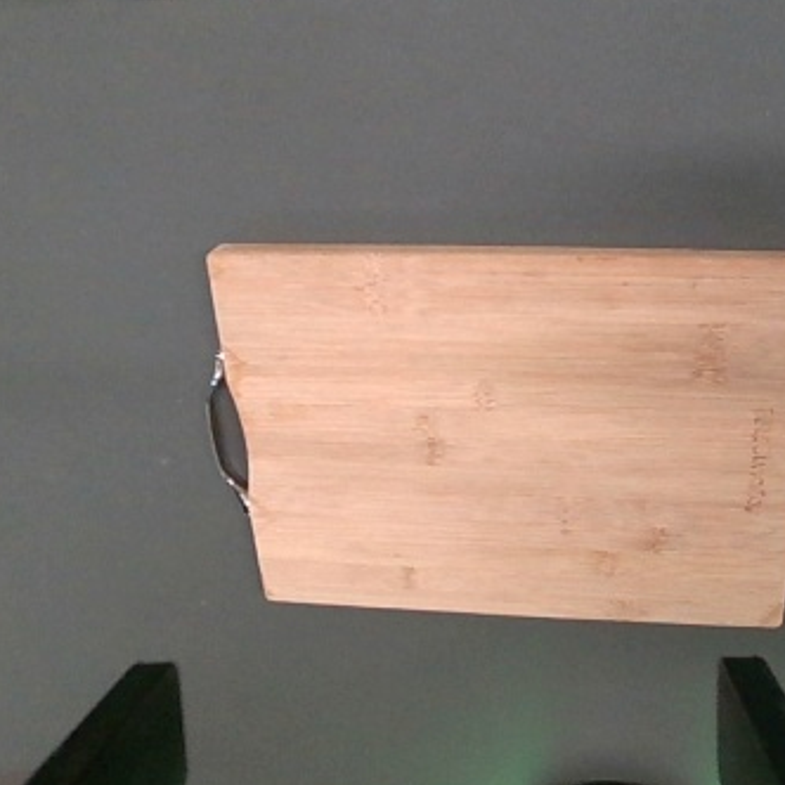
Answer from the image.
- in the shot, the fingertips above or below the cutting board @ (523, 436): Below
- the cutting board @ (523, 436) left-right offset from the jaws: Right 1.7 centimeters
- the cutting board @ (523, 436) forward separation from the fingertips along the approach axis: 36.1 centimeters
